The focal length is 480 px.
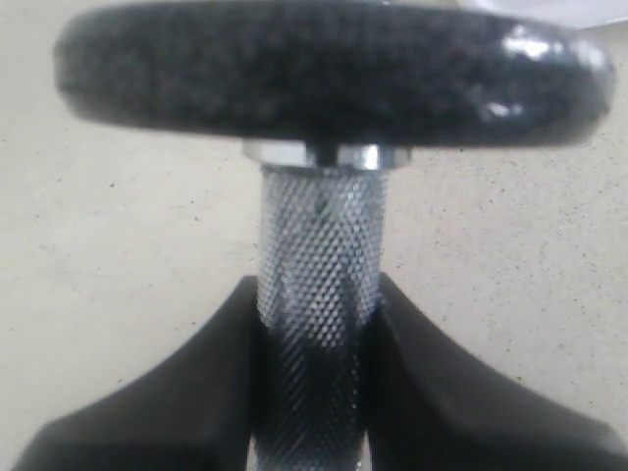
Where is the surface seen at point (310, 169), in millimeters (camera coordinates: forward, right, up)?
(87, 0, 8)

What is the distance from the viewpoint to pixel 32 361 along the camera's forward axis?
0.629ft

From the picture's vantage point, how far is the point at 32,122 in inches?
8.55

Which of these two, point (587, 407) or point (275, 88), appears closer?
point (275, 88)

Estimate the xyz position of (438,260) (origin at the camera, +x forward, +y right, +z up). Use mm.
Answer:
(199, 52, -19)

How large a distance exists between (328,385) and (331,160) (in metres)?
0.045

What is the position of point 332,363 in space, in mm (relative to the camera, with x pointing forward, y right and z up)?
(96, 4, -30)

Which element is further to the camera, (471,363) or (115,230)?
(115,230)

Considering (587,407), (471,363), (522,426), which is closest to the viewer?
(522,426)

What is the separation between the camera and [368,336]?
9.9cm

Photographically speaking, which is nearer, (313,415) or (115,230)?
(313,415)

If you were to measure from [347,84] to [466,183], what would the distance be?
15.7cm

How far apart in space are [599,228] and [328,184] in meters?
0.160

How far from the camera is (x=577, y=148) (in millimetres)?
206

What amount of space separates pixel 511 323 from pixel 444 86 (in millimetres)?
158

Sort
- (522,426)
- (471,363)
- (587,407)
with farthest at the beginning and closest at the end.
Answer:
(587,407)
(471,363)
(522,426)

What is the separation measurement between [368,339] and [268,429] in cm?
2.8

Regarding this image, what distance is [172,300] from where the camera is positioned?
19.7 centimetres

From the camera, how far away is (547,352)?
191 mm

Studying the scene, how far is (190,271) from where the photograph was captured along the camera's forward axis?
0.654ft

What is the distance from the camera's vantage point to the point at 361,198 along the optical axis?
0.091m

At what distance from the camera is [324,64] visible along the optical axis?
0.198 ft
